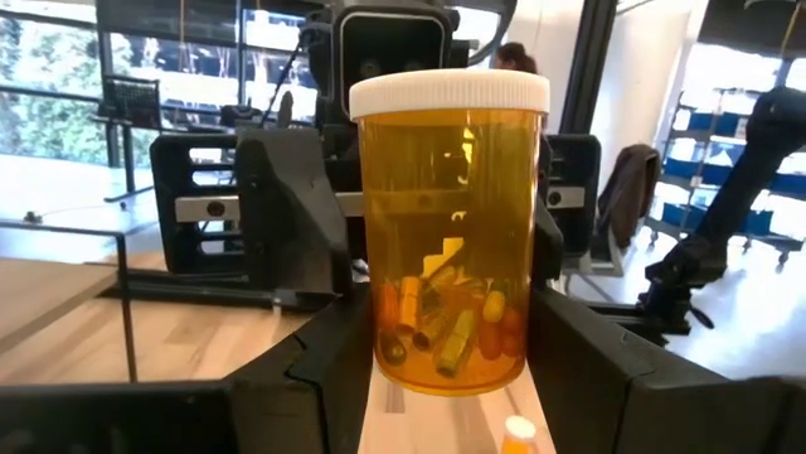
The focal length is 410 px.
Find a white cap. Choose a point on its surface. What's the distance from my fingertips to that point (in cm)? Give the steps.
Where the fingertips would meet: pixel (444, 302), depth ≈ 11.0 cm
White cap: pixel (435, 88), depth ≈ 7.9 cm
Forward = object depth - fingertip depth = 7.9 - 11.0 = -3.1 cm
Right of the fingertips ≈ -0.5 cm
Down from the fingertips ≈ -4.6 cm
Total distance = sqrt(forward^2 + right^2 + down^2) = sqrt((-3.1)^2 + (-0.5)^2 + (-4.6)^2) = 5.6 cm
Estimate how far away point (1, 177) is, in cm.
359.8
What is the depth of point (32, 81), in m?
3.713
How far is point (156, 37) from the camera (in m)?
3.734
